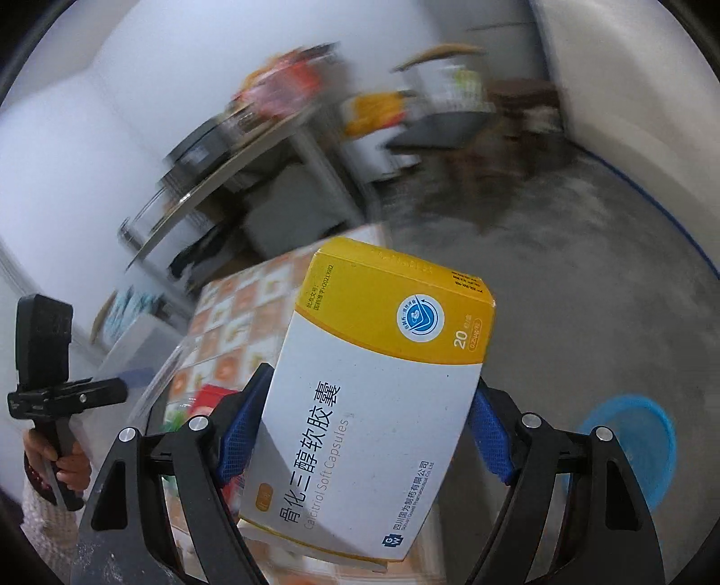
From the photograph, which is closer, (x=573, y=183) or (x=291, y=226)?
(x=573, y=183)

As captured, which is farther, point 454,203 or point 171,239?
point 171,239

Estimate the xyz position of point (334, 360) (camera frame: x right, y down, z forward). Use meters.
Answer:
(-0.011, 0.021, 0.086)

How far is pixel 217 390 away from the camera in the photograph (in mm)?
376

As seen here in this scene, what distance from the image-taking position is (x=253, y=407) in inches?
3.14

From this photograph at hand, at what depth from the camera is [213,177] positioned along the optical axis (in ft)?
2.90

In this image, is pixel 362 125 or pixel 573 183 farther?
pixel 362 125

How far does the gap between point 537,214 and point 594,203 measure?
0.30 metres

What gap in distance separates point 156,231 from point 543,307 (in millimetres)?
1674

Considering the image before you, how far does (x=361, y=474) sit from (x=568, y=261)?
102.3 cm

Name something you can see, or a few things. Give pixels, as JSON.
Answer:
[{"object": "blue bin", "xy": [630, 446]}]

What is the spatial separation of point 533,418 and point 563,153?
1.71m

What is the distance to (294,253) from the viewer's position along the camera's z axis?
67.6 centimetres

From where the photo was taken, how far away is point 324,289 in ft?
0.30

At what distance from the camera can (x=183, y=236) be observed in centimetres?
168.1

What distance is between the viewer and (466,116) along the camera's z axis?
97.0 cm

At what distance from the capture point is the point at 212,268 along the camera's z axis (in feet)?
4.63

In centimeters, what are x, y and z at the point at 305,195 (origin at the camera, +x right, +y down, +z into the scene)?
(-35.6, -57.6, 148.3)
